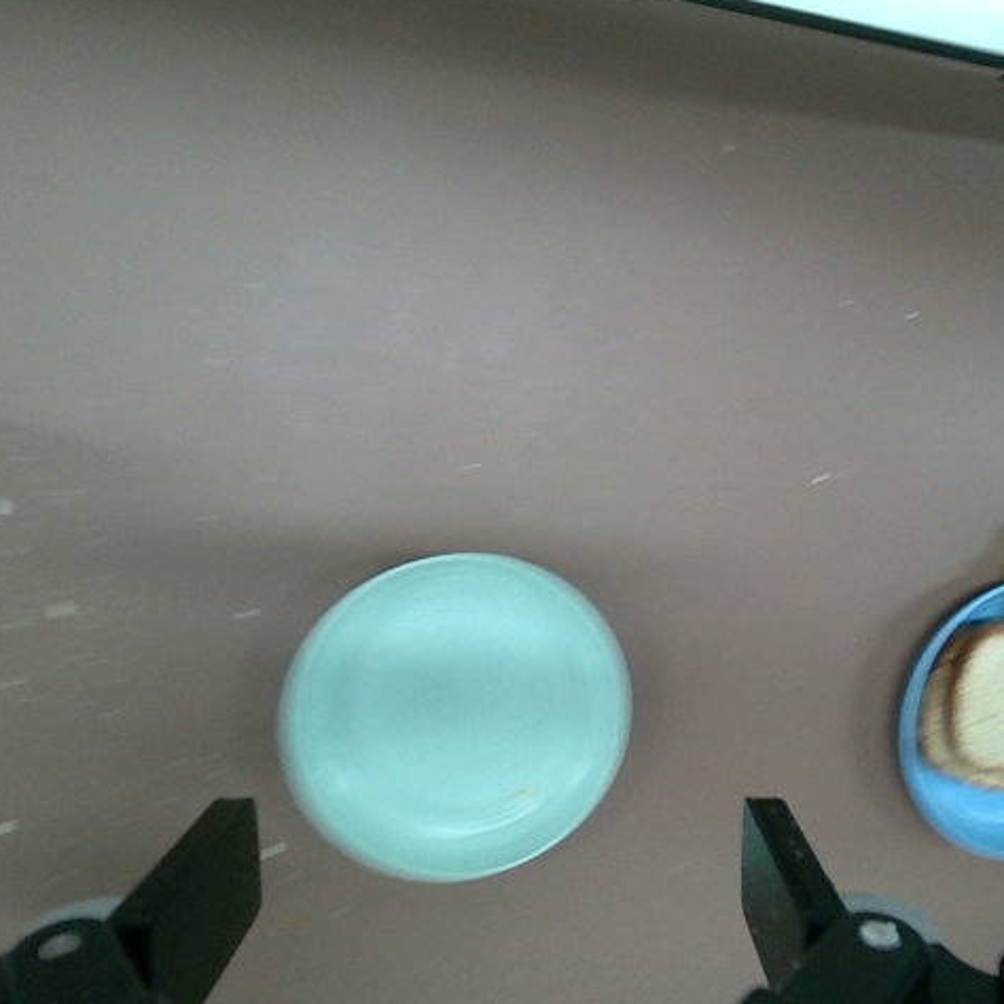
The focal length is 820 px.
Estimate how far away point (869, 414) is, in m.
0.535
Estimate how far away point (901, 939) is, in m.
0.102
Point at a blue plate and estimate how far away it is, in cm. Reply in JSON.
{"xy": [456, 697], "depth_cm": 50.0}
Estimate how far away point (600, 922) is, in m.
0.538
